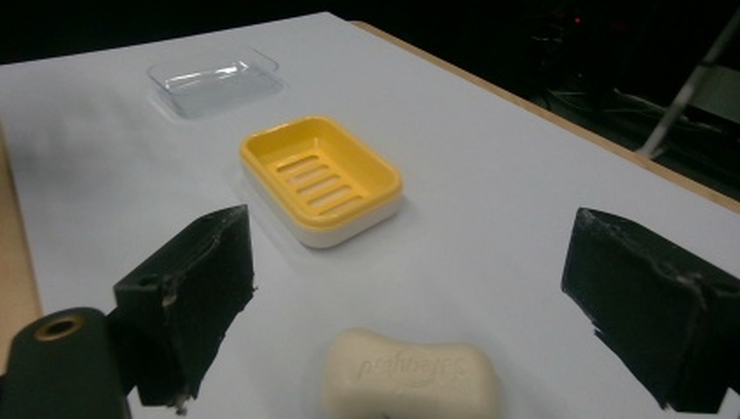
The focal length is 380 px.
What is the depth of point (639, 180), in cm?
37.3
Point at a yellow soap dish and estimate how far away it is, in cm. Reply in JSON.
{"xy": [330, 187], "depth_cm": 32.6}
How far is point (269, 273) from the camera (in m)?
0.269
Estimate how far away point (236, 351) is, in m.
0.227
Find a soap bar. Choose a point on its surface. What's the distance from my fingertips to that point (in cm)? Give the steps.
Where the fingertips would meet: at (399, 231), depth ≈ 11.2 cm
Soap bar: at (393, 379), depth ≈ 18.9 cm
Ahead = object depth - fingertip depth = 18.9 - 11.2 = 7.7 cm
Right of the fingertips ≈ 0.3 cm
Down from the fingertips ≈ 7.9 cm
Distance = sqrt(ahead^2 + right^2 + down^2) = sqrt(7.7^2 + 0.3^2 + 7.9^2) = 11.0 cm
